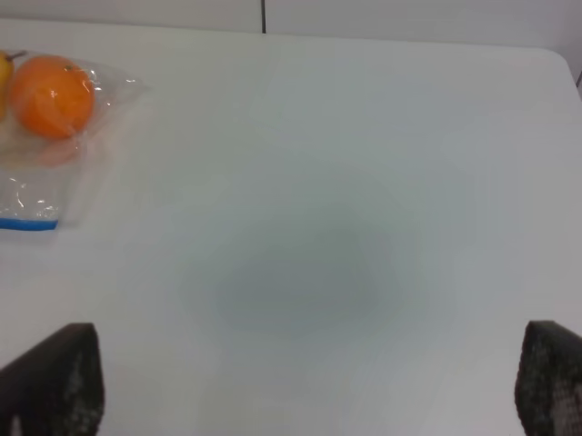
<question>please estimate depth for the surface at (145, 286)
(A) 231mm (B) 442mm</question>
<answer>(B)</answer>
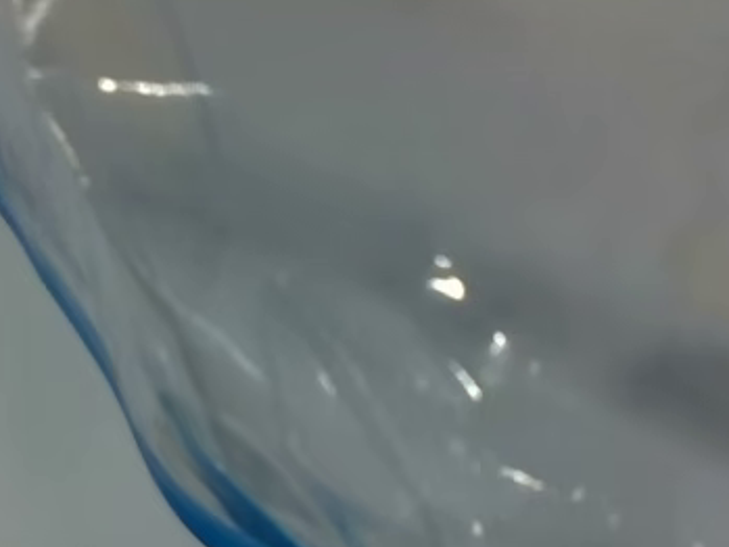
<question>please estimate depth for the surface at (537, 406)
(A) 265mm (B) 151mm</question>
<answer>(B)</answer>
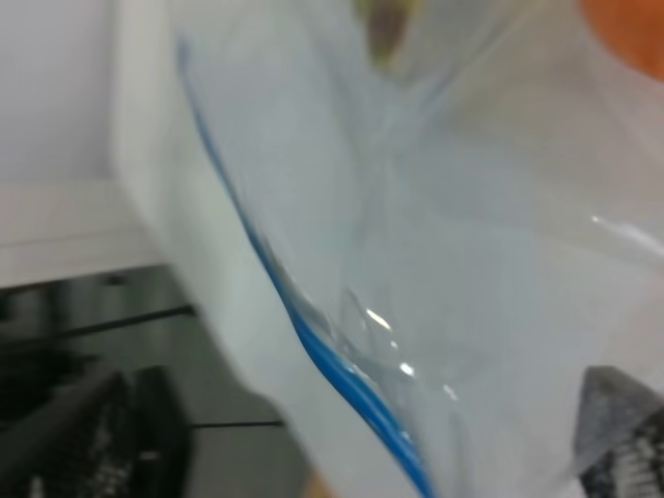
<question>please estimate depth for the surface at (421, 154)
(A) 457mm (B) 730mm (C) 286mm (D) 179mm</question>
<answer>(C)</answer>
